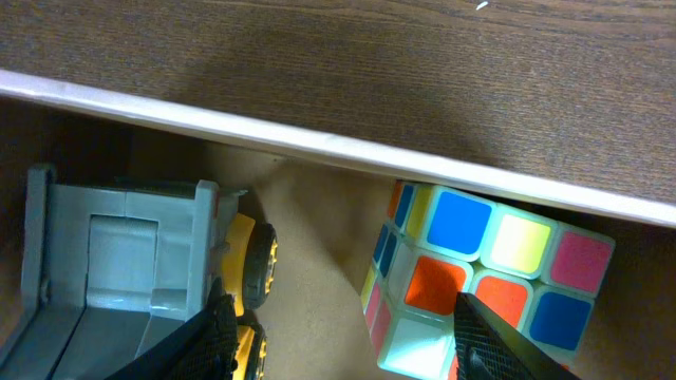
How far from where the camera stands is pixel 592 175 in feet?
0.517

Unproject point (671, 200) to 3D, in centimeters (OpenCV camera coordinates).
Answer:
(15.8, 0.5, 16.0)

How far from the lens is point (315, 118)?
0.498ft

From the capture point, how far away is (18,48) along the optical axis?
0.482 ft

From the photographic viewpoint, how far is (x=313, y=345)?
0.512 feet

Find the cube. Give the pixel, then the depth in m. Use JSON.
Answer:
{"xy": [481, 280], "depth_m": 0.107}

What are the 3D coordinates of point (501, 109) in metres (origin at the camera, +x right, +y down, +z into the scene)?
(0.075, -0.036, 0.154)

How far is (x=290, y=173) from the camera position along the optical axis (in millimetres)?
151

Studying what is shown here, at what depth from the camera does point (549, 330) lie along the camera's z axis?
0.110m

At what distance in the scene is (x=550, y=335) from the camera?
0.363 feet

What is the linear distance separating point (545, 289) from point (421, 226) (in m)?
0.046

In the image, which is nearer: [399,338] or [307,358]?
[399,338]

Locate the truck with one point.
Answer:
(116, 263)

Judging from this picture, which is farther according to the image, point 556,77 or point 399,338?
point 556,77

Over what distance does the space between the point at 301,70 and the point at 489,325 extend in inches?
4.82

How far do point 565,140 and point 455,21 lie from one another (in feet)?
0.243

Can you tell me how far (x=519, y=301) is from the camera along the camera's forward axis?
0.108m

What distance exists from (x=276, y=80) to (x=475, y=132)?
0.092 m
